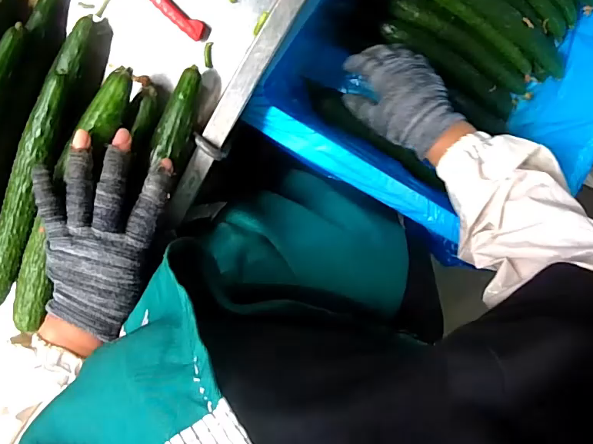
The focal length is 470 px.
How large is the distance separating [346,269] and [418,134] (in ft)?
0.51

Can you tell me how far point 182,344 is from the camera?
21.1 centimetres

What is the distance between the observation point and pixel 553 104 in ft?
1.77

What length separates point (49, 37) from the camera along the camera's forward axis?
1.107 feet

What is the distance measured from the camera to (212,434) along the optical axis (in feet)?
0.57

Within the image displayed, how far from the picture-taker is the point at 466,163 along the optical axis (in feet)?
1.28

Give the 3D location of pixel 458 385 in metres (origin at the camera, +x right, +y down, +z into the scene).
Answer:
(0.071, 0.076, 0.196)

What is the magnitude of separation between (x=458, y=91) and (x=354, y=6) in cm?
17.0

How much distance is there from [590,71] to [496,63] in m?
0.13

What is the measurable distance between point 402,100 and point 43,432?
397 millimetres

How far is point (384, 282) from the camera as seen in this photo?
365mm

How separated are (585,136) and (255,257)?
1.251 ft

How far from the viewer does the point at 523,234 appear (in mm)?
352

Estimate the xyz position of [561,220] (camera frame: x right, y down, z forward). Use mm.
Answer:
(206, 5, 330)

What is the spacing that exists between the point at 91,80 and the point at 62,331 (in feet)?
0.68

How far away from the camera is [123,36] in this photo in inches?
14.39

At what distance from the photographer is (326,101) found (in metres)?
0.49

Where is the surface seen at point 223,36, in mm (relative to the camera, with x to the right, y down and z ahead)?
(-62, -152, 367)
